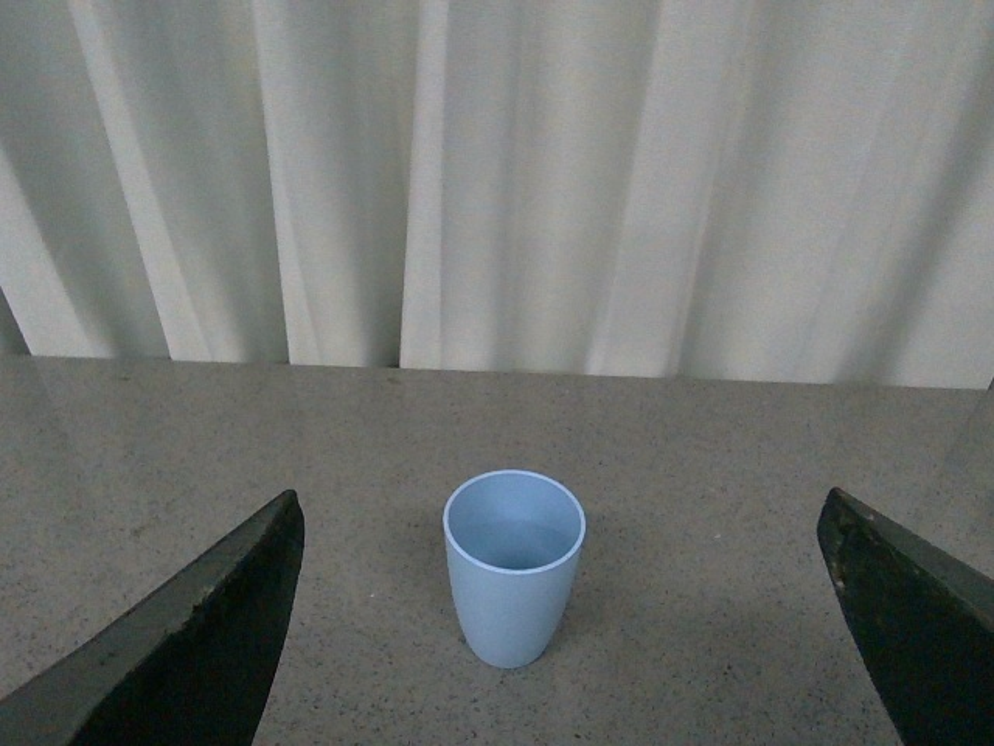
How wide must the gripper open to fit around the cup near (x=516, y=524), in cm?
7.1 centimeters
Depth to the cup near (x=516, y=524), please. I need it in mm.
389 millimeters from the camera.
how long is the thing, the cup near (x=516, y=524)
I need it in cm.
Roughly 11.3 centimeters at its longest.
